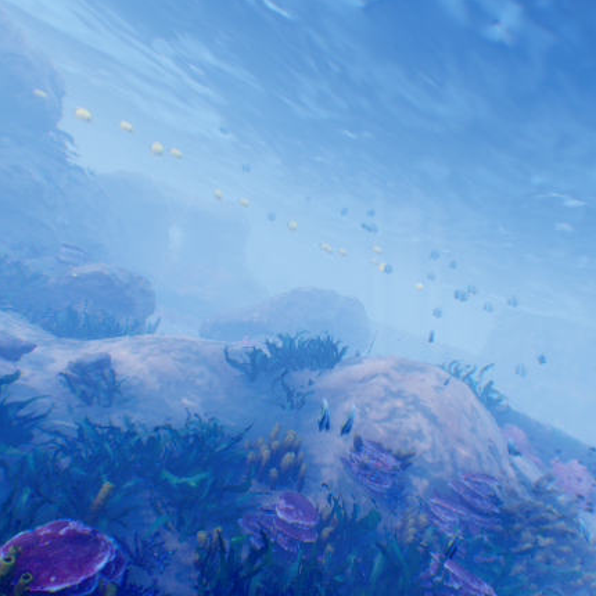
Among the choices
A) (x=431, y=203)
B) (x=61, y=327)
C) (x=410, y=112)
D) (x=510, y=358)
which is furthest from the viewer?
(x=510, y=358)

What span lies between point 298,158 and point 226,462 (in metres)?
23.9

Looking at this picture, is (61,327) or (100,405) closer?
(100,405)

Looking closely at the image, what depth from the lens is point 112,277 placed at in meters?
15.7

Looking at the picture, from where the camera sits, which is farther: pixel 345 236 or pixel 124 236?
pixel 345 236

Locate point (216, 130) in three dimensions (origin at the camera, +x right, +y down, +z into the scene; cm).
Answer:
(-528, -1103, 3041)

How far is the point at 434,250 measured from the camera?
20.3 meters

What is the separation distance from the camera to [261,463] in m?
7.98

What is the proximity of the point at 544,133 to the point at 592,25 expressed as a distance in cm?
506

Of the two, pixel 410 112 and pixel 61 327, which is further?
pixel 410 112

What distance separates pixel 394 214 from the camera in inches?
1240

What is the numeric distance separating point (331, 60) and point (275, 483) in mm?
15004

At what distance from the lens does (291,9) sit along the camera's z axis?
49.0 ft

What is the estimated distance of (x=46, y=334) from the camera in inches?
501

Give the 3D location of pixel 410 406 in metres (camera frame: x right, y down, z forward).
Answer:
(2.60, 2.50, 9.88)

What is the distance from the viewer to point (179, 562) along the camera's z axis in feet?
19.2

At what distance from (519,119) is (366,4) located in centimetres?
640

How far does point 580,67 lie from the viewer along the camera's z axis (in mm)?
11899

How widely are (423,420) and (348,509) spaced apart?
2.73 metres

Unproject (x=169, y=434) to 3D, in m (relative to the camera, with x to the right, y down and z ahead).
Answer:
(-2.15, 2.33, 7.52)

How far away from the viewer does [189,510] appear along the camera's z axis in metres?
7.04

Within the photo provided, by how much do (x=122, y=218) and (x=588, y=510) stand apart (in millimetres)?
26247

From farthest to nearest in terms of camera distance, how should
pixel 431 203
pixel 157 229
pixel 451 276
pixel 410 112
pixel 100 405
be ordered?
pixel 451 276 > pixel 157 229 > pixel 431 203 > pixel 410 112 > pixel 100 405
